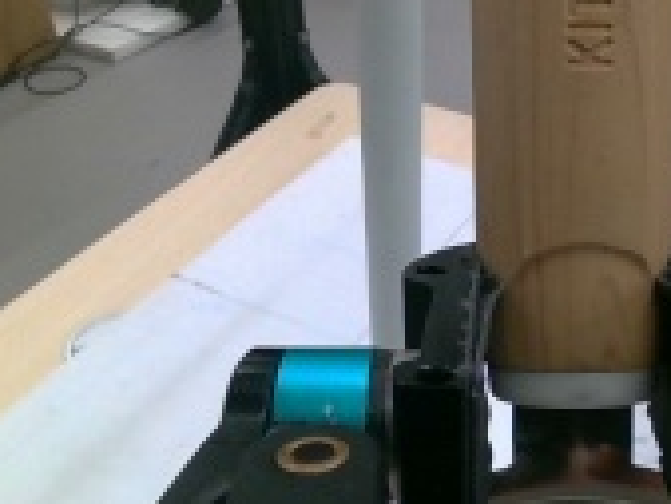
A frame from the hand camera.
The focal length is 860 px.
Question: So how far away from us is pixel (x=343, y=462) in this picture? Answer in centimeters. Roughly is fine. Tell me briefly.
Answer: It's 7cm away.

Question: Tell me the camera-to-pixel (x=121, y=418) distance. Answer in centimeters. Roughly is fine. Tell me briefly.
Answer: That's 46cm.

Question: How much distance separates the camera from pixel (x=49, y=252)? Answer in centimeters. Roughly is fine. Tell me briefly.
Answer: Looks like 168cm.

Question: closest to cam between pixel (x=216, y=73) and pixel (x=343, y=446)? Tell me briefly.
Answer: That would be pixel (x=343, y=446).

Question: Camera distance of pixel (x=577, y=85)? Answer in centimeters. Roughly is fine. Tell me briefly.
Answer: 9cm from the camera.

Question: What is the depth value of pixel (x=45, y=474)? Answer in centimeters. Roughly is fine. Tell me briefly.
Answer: Close to 44cm.

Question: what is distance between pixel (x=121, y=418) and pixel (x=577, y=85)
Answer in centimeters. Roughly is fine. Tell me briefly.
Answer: 41cm

